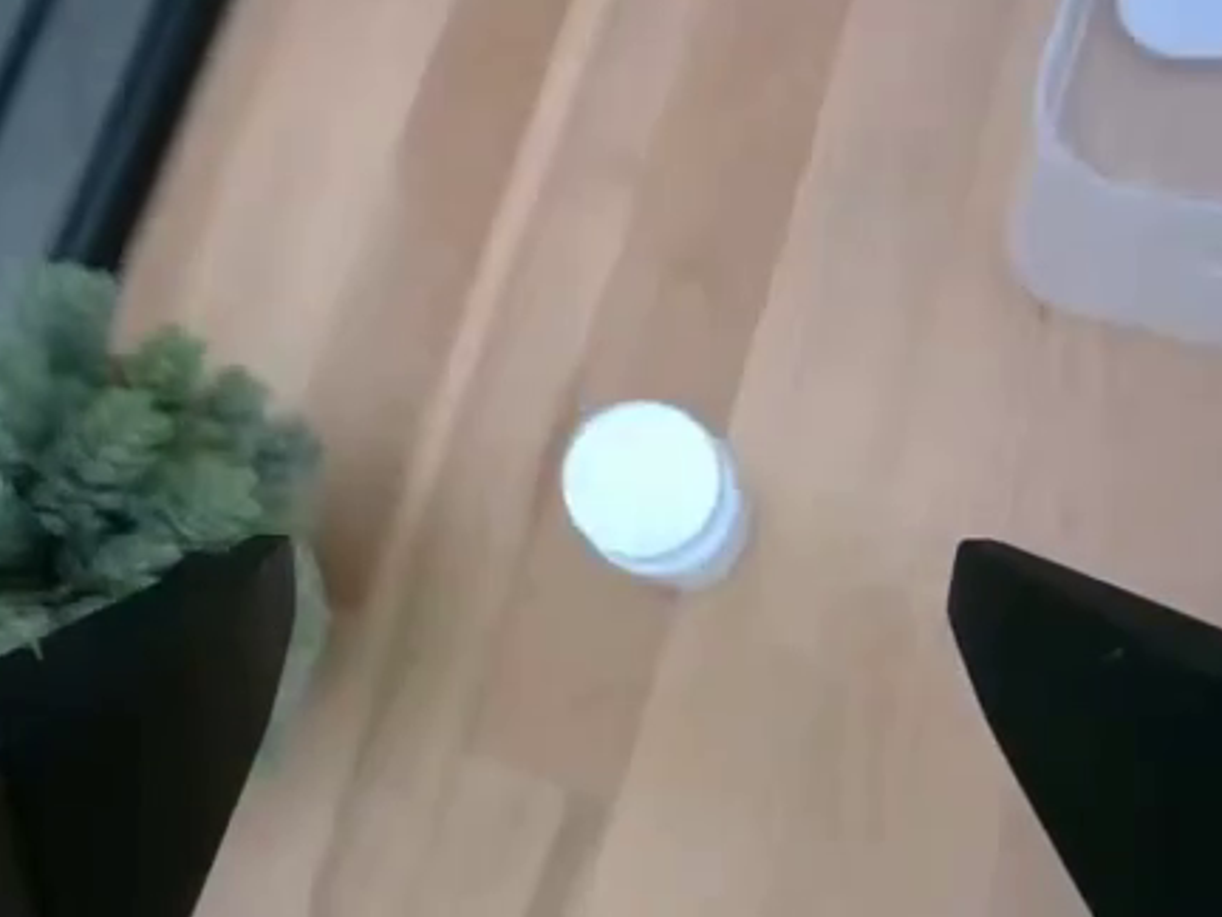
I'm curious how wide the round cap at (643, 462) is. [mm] 34 mm
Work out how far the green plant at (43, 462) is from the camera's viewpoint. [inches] 7.7 in
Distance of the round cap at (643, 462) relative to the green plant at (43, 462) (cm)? 13.0 cm
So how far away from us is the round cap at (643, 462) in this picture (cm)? 20.3 cm
